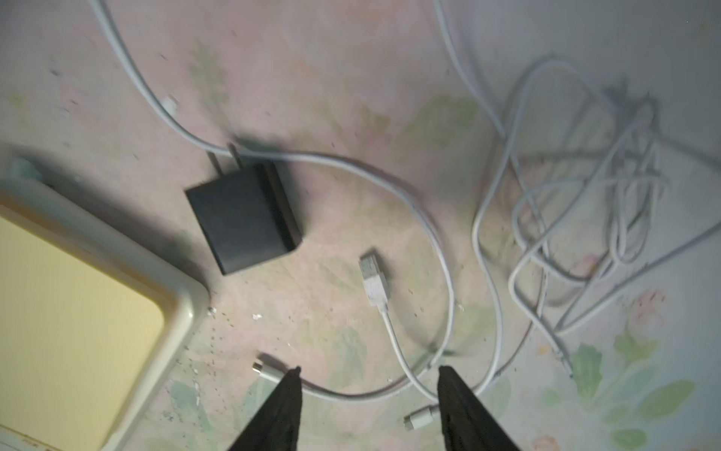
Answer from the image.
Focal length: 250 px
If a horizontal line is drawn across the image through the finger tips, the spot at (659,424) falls below it.
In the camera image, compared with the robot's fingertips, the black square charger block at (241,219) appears higher.
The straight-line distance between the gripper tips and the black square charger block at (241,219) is 0.10 meters.
